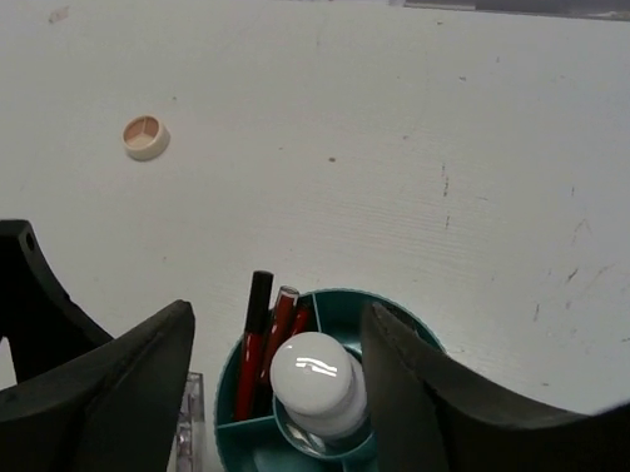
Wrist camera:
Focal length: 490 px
Operator: Estimate how far from the lens the surface at (206, 259) is.
Robot: The distance between the lens and the surface at (206, 259) is 17.9 in.
Operator: The surface at (98, 420) or the surface at (38, 208): which one is nearer the camera?
Robot: Weighing the surface at (98, 420) against the surface at (38, 208) for camera distance, the nearer is the surface at (98, 420).
Operator: How far is the surface at (322, 142) from me, looking through this camera?
Robot: From the look of it, the surface at (322, 142) is 19.5 in from the camera.
Operator: Please report the distance between the lens and the surface at (477, 251).
Robot: From the lens, the surface at (477, 251) is about 16.4 in away.
Operator: I'd like the distance from the camera to the surface at (38, 113).
Robot: The depth at the surface at (38, 113) is 23.1 in.
Operator: Looking at this photo, what's the depth of the surface at (615, 103)?
Robot: The surface at (615, 103) has a depth from the camera of 18.2 in.
Operator: Measure the surface at (477, 251) to the surface at (38, 208), straight line.
Robot: The direct distance between the surface at (477, 251) and the surface at (38, 208) works out to 17.7 in.
Operator: Based on this photo, what's the distance between the surface at (322, 142) and the surface at (38, 113)?
Robot: Straight-line distance, the surface at (322, 142) to the surface at (38, 113): 14.2 in.
